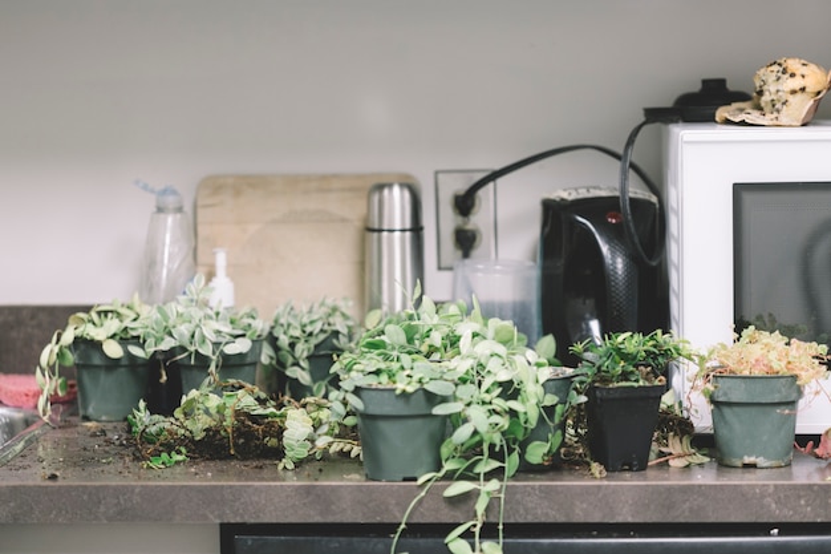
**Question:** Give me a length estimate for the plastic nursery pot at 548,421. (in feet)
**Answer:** 0.3 feet.

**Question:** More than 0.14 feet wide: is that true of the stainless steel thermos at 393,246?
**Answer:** Yes.

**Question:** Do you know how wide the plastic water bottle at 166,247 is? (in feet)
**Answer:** 0.2 feet.

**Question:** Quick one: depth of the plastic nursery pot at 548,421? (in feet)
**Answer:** 5.5 feet.

